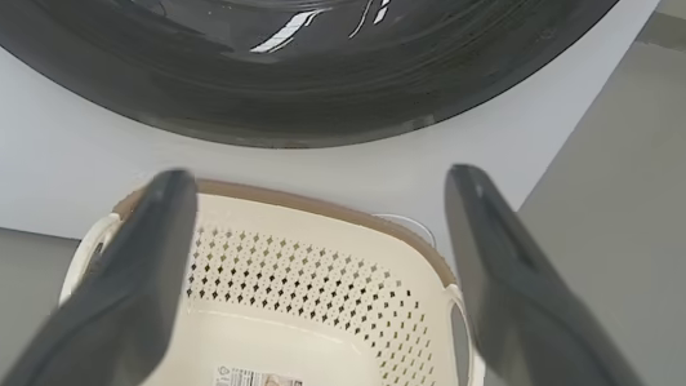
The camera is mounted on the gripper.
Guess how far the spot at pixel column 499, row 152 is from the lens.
The spot at pixel column 499, row 152 sits about 516 millimeters away.

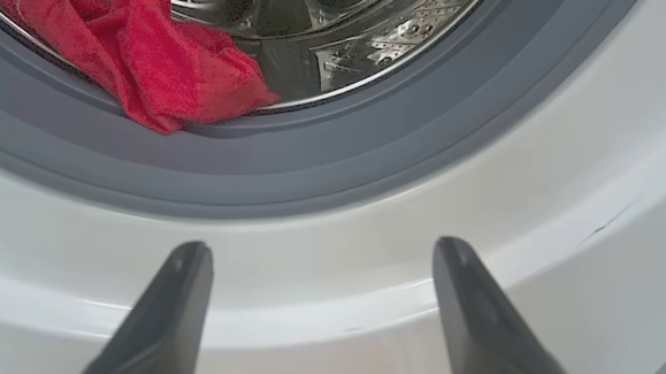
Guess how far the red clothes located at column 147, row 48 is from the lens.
The red clothes located at column 147, row 48 sits about 262 millimeters away.

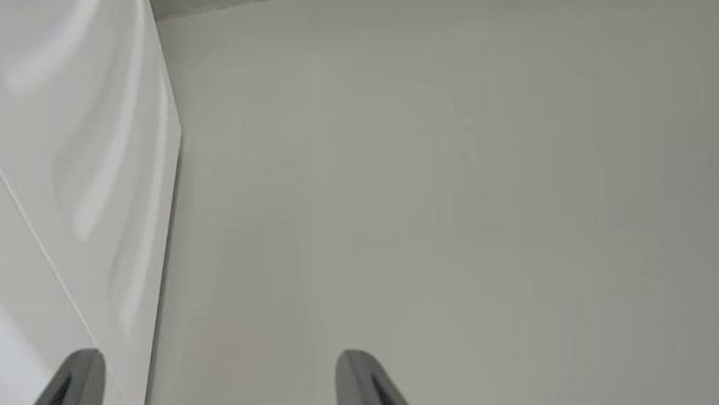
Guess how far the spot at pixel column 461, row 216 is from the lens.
The spot at pixel column 461, row 216 sits about 545 millimeters away.

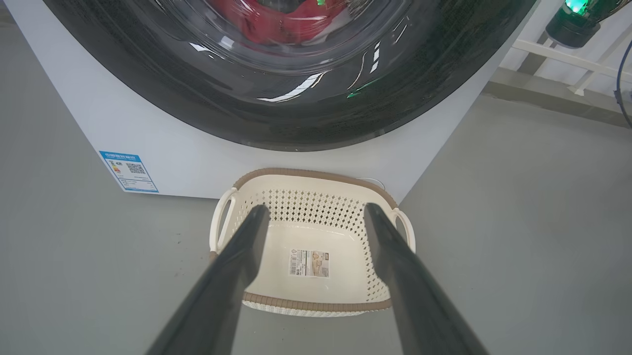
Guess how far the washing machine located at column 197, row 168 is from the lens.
The washing machine located at column 197, row 168 sits about 429 millimeters away.

